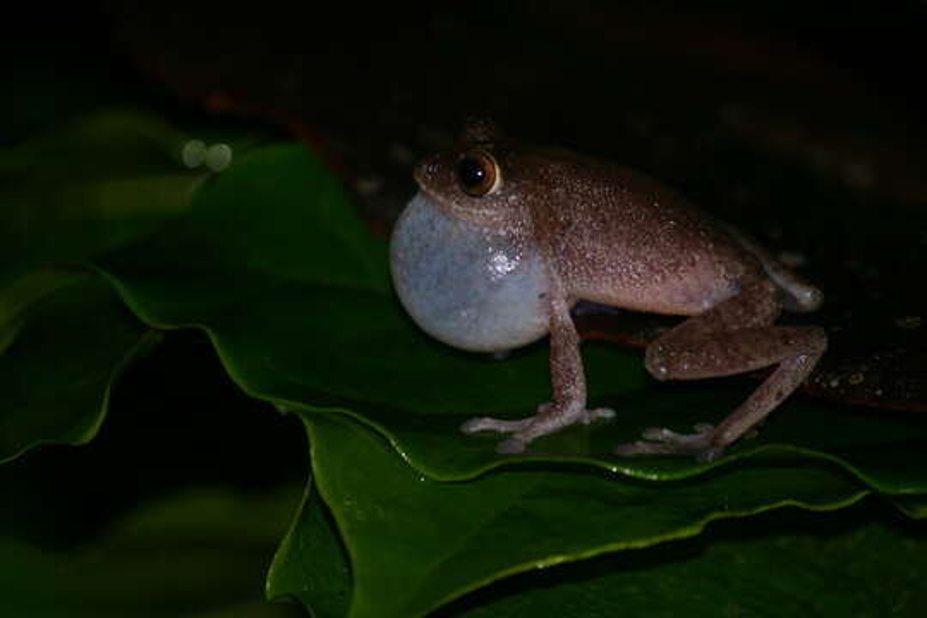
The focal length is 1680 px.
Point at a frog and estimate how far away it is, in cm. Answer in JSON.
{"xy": [599, 253], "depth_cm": 11.0}
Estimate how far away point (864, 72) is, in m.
0.133
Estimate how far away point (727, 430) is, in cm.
9.8
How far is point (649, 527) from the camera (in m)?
0.092
